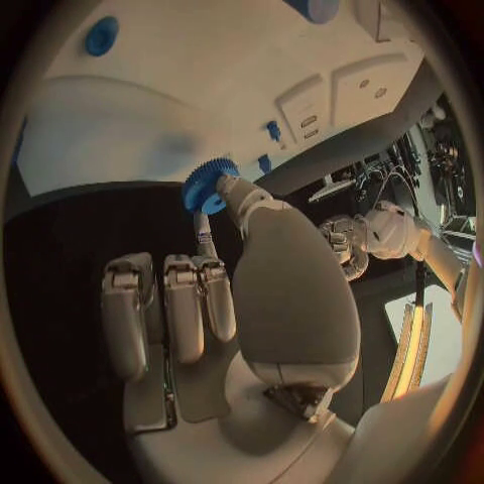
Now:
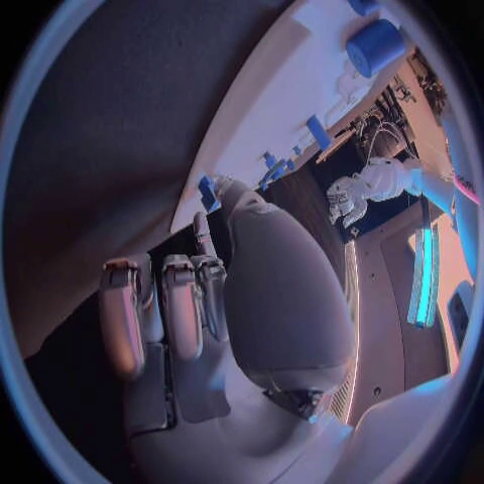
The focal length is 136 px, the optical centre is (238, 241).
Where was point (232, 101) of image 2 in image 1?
out of view
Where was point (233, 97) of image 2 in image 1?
out of view
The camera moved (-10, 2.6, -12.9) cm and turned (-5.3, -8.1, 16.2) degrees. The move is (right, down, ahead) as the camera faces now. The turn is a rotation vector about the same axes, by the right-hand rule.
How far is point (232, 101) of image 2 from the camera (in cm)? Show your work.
Match in image 1: out of view, so can't triangulate
Estimated depth ≈ 6.7 cm
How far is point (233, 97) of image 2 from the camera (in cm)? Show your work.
Match in image 1: out of view, so can't triangulate
Estimated depth ≈ 6.5 cm
